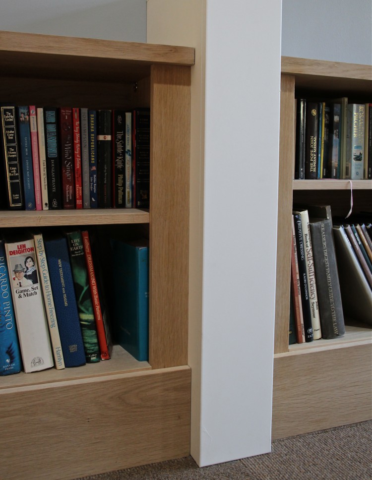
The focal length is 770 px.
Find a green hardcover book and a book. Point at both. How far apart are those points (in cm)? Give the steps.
Green hardcover book: at (84, 296), depth: about 134.8 cm
Book: at (29, 306), depth: about 130.3 cm
Difference in the image plane: about 8.9 cm
Depth difference = 134.8 - 130.3 = 4.5 cm
Total distance = sqrt(difference in the image plane^2 + depth difference^2) = sqrt(8.9^2 + 4.5^2) = 10.0 cm
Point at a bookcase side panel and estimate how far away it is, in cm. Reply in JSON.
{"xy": [168, 213], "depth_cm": 132.9}
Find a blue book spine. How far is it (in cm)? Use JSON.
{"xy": [65, 301], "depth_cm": 132.3}
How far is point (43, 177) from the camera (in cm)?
135.1
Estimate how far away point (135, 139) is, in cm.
138.6
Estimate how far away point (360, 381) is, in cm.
149.3
